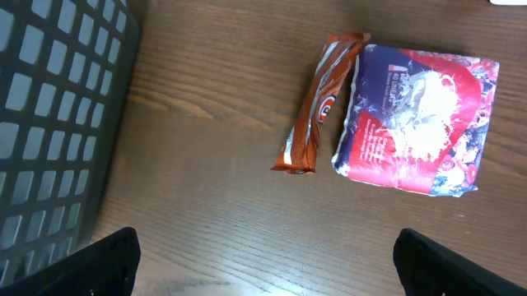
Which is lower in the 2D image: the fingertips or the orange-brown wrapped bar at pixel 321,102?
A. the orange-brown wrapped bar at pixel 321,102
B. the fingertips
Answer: B
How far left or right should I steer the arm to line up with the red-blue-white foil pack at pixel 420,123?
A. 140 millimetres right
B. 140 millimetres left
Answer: A
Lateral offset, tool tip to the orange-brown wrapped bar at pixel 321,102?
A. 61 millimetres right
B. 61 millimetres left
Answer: A
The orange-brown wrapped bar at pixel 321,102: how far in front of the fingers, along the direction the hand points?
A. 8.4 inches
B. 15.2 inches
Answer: A
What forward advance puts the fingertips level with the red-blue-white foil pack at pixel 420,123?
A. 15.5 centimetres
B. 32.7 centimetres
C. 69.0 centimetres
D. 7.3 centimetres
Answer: A
